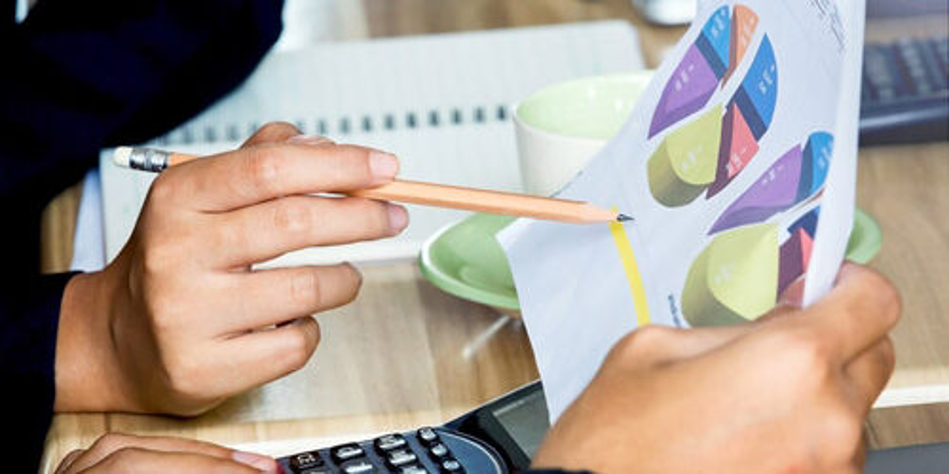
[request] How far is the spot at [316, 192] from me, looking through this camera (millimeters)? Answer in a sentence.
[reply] The spot at [316, 192] lies at roughly 718mm from the camera.
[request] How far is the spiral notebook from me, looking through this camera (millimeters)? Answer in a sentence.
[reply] The spiral notebook lies at roughly 984mm from the camera.
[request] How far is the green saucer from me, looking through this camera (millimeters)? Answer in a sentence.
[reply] The green saucer lies at roughly 795mm from the camera.
